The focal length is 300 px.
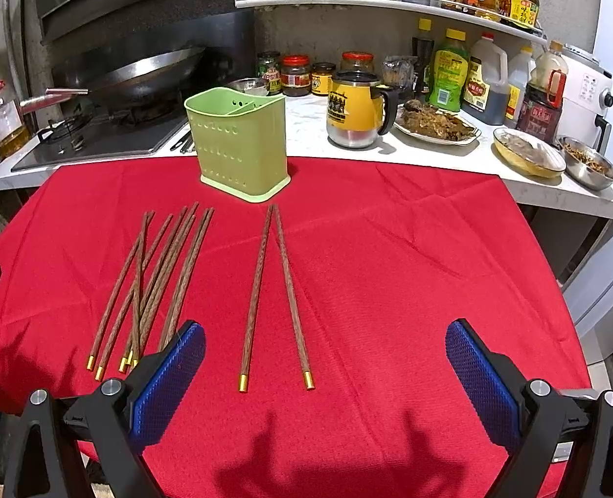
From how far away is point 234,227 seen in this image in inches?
15.07

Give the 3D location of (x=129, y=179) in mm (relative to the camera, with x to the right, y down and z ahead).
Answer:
(-332, -126, 482)

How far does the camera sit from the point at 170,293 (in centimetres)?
31.1

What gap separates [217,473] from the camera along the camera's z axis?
0.185 metres

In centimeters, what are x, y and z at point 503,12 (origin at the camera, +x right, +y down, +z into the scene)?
(48.3, -59.4, 45.3)

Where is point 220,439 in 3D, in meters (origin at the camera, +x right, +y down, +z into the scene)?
(-0.073, 0.158, 0.207)

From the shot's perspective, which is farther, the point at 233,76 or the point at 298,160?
the point at 233,76

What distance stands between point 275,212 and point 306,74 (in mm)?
542

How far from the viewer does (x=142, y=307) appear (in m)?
0.292

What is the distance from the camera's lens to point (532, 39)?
0.460 metres

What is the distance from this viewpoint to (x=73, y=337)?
263 mm

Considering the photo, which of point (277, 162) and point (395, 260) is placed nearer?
point (395, 260)

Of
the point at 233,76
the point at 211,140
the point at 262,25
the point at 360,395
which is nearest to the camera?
the point at 360,395

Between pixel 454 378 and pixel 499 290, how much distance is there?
0.426 ft

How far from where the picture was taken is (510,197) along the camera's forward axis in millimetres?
417

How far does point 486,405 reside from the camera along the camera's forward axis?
72 millimetres

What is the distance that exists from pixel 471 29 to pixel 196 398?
0.965 metres

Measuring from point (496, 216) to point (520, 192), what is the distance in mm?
184

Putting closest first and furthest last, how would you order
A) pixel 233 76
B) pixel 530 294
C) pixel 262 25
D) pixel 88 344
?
pixel 88 344
pixel 530 294
pixel 262 25
pixel 233 76

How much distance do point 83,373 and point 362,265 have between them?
0.336 meters

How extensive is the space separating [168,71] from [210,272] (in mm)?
526

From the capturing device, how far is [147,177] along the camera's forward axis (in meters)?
0.481

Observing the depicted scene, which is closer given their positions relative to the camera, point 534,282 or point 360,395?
point 360,395
